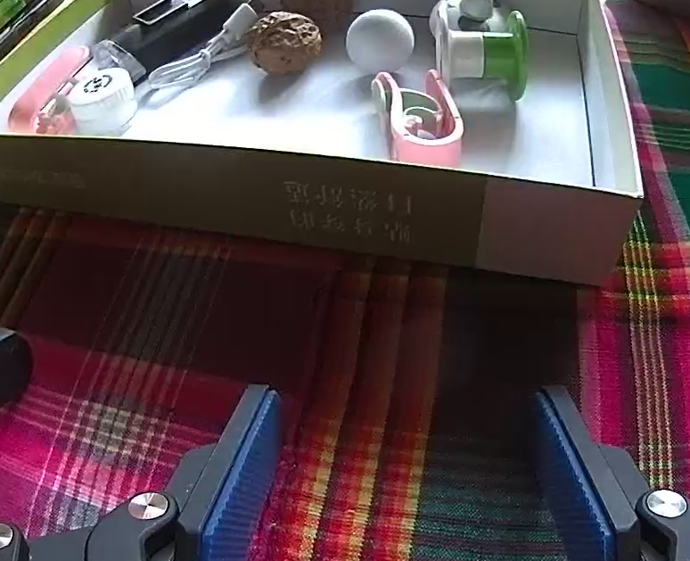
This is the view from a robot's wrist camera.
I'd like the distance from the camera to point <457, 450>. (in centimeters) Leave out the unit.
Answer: 12
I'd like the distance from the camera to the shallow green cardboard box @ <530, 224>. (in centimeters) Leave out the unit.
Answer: 13
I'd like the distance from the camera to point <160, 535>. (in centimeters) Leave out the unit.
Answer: 7
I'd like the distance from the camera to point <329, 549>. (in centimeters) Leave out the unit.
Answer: 11
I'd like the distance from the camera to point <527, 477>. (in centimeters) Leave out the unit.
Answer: 11
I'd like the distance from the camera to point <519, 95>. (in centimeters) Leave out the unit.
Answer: 19
